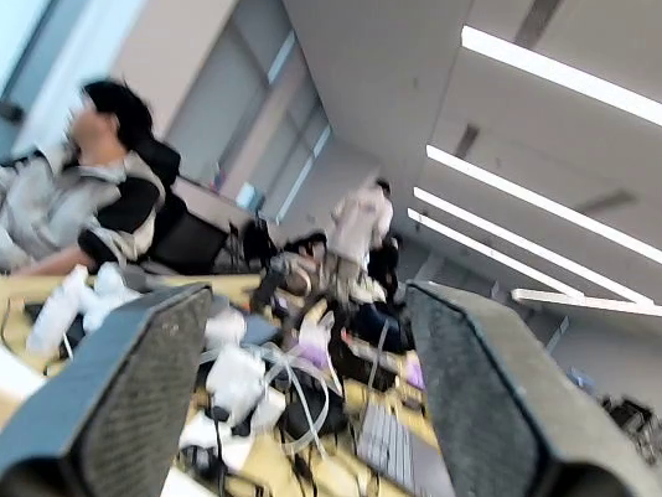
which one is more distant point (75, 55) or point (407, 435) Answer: point (75, 55)
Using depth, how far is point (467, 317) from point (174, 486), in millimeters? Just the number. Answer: 485
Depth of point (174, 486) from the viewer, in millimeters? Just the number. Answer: 418
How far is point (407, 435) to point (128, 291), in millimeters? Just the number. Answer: 734
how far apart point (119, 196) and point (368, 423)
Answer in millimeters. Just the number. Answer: 884
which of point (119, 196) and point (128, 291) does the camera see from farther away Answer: point (119, 196)
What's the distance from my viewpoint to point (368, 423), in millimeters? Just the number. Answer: 867
